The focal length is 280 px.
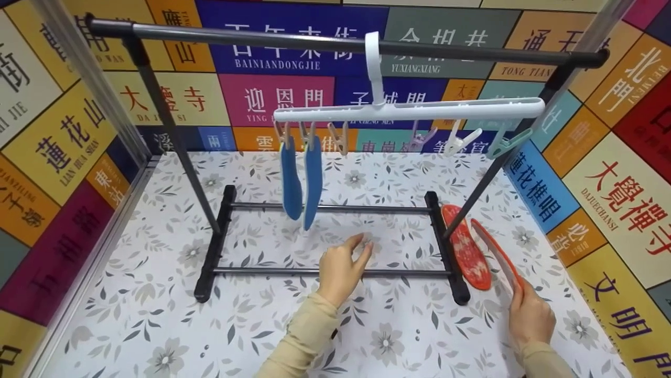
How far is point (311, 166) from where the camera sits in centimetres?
52.6

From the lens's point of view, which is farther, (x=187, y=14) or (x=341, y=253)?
(x=187, y=14)

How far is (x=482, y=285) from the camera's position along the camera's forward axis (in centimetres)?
65.0

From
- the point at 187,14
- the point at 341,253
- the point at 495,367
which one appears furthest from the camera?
the point at 187,14

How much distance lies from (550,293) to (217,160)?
3.224 feet

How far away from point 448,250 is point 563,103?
1.755ft

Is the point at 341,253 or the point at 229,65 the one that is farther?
the point at 229,65

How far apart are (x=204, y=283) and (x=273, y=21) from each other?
0.607 metres

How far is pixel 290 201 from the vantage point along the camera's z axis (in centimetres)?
61.0

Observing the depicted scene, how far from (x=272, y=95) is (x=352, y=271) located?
55.4 centimetres

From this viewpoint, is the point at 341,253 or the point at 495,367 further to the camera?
the point at 495,367

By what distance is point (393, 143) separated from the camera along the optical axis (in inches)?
36.82

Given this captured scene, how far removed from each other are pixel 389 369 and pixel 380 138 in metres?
0.650

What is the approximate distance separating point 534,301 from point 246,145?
0.845 m

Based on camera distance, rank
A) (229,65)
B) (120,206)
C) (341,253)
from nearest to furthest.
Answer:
(341,253) → (229,65) → (120,206)

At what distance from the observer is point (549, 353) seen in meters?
0.463

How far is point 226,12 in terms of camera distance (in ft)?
2.006

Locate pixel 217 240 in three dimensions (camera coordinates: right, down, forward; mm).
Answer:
(-273, 114, 674)

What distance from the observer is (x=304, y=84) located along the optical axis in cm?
76.5

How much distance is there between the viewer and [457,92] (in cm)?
79.1

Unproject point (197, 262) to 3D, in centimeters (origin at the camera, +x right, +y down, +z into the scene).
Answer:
(-31.4, 16.5, 65.8)

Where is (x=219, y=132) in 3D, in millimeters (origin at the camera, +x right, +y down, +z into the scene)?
(-347, -194, 876)

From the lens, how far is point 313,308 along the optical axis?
437 mm
